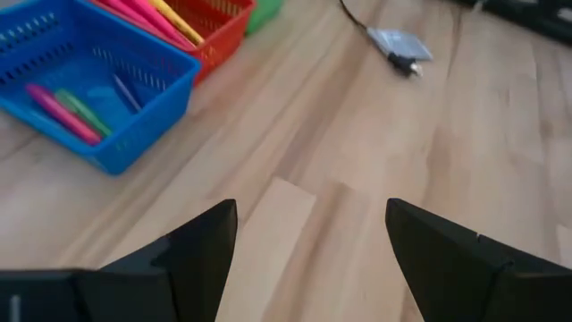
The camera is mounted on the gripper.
Input: Which horizontal and vertical shift centers the end effector on the blue bin near <68, 44>? Tell me briefly.
Output: That's 8.6 inches left and 2.7 inches up.
Input: to point at the yellow marker near <173, 16> how must the gripper move in left right and up down
Tell me briefly.
Output: You'd go 5.2 inches left and 3.8 inches up.
Input: What's the range from the camera to the blue bin near <68, 44>? Tell me briefly.
Output: Depth: 10.7 inches.
Input: Give the horizontal offset in the image from the fingertips to the pink marker near <40, 94>. Tell me briefly.
Output: Probably 8.7 inches left.
